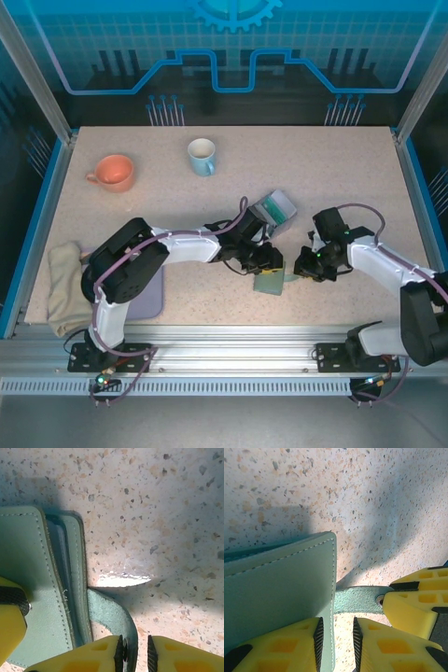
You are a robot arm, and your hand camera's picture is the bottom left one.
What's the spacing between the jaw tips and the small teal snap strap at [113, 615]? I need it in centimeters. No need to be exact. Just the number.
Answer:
3
